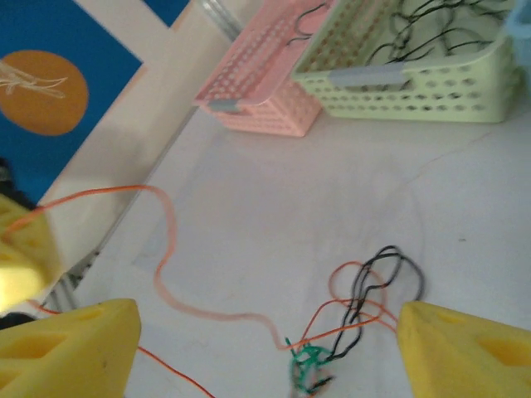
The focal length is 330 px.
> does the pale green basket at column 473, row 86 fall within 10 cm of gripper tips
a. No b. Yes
a
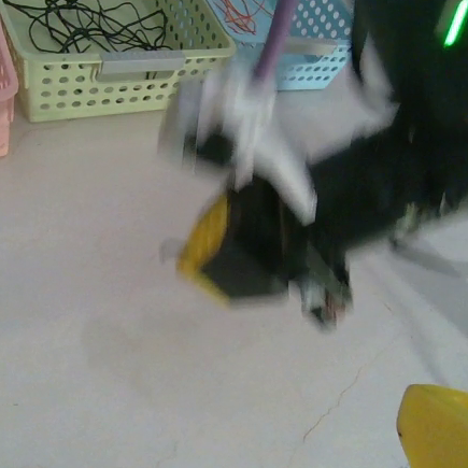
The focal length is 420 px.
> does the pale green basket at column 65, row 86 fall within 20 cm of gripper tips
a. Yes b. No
b
